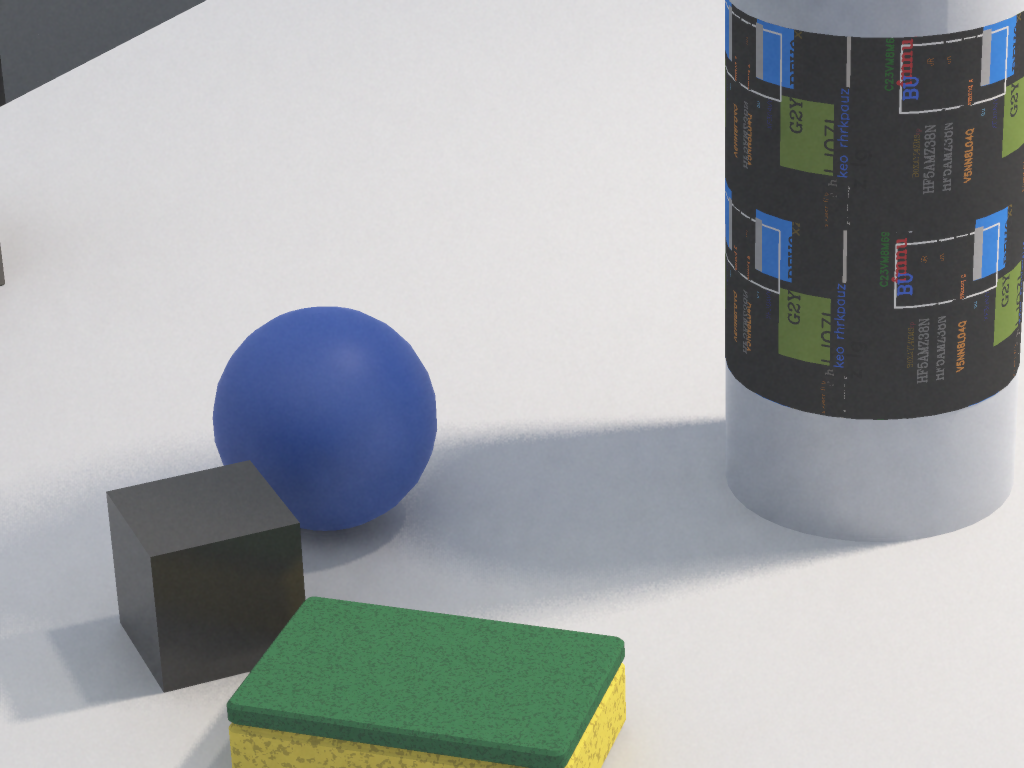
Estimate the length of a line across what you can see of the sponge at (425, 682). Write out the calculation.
True size ≈ 9.8 cm
Edge pixels: (242, 682), (624, 682)
Size in the image = 624 - 242 = 382 px
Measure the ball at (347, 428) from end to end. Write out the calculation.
True size ≈ 6.5 cm
Edge pixels: (242, 343), (415, 484)
Size in the image = √((415 - 242)² + (484 - 343)²) = 223 px
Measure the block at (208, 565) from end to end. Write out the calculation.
True size ≈ 5.9 cm
Edge pixels: (188, 473), (232, 675)
Size in the image = √((232 - 188)² + (675 - 473)²) = 207 px
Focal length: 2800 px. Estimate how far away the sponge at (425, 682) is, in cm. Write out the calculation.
Depth = focal length × true size / size in the image = 2800 × 9.8 / 382 = 71.8 cm
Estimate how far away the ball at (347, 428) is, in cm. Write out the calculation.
Depth = focal length × true size / size in the image = 2800 × 6.5 / 223 = 81.6 cm
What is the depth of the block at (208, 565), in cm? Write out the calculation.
Depth = focal length × true size / size in the image = 2800 × 5.9 / 207 = 79.8 cm
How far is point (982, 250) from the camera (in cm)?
79.3
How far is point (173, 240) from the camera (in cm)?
105.4
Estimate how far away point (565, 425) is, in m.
0.90
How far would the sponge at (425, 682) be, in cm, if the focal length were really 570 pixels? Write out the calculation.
Depth = focal length × true size / size in the image = 570 × 9.8 / 382 = 14.6 cm
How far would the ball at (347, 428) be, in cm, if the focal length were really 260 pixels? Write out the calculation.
Depth = focal length × true size / size in the image = 260 × 6.5 / 223 = 7.6 cm
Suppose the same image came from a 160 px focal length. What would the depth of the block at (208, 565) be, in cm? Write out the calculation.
Depth = focal length × true size / size in the image = 160 × 5.9 / 207 = 4.6 cm
